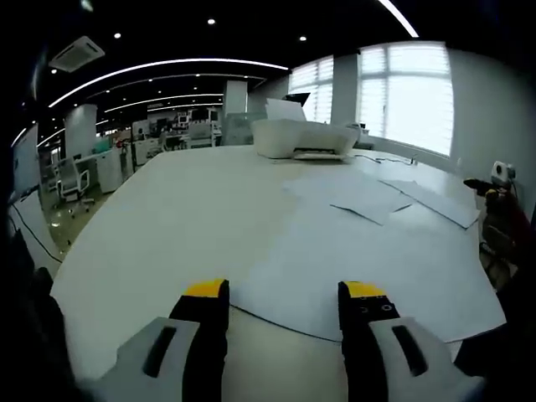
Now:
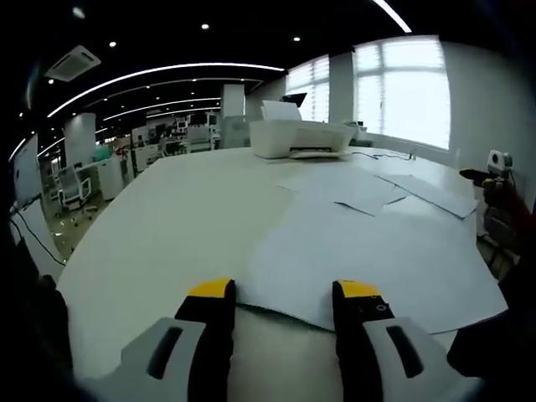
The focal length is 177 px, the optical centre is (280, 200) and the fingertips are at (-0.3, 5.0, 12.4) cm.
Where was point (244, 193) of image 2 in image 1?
[248, 194]
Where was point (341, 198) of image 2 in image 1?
[346, 203]
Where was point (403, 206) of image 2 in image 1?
[408, 214]
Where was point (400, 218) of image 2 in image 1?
[405, 225]
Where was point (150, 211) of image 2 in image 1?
[149, 209]
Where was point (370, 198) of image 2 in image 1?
[376, 205]
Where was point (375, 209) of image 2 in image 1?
[381, 217]
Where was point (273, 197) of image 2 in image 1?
[278, 199]
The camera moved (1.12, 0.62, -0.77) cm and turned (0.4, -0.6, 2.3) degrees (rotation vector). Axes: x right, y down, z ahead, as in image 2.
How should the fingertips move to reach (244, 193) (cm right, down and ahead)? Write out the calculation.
In image 1: (248, 194)
Lens distortion: small
Corrected for the turn = (248, 194) rotated by (-0.4, 0.6, -2.3) degrees = (250, 196)
Parallax in x = 250 - 244 = 6 px, too small to triangulate
Depth ≈ 31.1 cm
Right of the camera = (x - centre x) * depth / focal length = (244 - 280) * 31.1 / 177 = -6.3 cm
Down from the camera = (y - centre y) * depth / focal length = (193 - 200) * 31.1 / 177 = -1.2 cm
Offset = (right, down, depth) - fingertips = (-6.3, -1.2, 31.1) - (-0.3, 5.0, 12.4) = (-6.0, -6.2, 18.7) cm
If I closed now, would that point be between the fingertips? no
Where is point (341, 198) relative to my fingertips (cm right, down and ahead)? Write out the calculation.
In image 1: (346, 203)
Lens distortion: small
Corrected for the turn = (346, 203) rotated by (-0.4, 0.6, -2.3) degrees = (348, 202)
Parallax in x = 348 - 341 = 7 px, too small to triangulate
Depth ≈ 29.3 cm
Right of the camera ≈ 10.4 cm
Down from the camera ≈ -0.3 cm
Offset = (right, down, depth) - fingertips = (10.4, -0.3, 29.3) - (-0.3, 5.0, 12.4) = (10.7, -5.3, 16.9) cm
If I closed now, would that point be between the fingertips? no
